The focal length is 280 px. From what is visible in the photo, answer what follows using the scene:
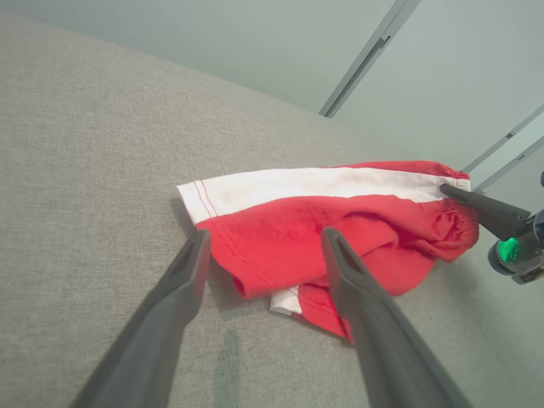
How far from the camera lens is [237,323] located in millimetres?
162

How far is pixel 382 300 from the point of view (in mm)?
72

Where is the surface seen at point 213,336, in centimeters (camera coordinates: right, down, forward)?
(-3.1, 7.1, 15.2)

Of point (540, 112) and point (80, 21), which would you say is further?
point (540, 112)

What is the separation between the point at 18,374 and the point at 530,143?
1655 millimetres

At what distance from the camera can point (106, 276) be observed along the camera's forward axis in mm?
141

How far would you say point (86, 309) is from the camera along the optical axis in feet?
0.42

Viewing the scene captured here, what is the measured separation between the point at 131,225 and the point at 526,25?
120.8 centimetres

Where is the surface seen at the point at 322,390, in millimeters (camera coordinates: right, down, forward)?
(30, 112, 168)

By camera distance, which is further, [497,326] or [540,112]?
[540,112]

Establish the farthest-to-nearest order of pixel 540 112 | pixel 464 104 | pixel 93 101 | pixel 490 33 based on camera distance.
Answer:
pixel 540 112
pixel 464 104
pixel 490 33
pixel 93 101

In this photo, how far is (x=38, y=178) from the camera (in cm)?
15.1

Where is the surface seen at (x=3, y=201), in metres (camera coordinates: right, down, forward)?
(-0.136, -0.001, 0.135)

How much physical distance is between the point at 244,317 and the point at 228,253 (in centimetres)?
3.9

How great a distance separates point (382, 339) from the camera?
2.47 inches

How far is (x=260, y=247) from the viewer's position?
0.17 m

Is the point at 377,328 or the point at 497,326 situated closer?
the point at 377,328

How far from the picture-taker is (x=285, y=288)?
169 millimetres

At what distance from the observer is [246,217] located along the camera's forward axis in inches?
7.02

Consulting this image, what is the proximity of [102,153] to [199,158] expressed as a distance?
0.07 metres

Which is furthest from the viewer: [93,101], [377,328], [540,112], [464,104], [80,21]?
[540,112]

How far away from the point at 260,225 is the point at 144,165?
0.09m

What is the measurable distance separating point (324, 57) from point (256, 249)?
0.69m
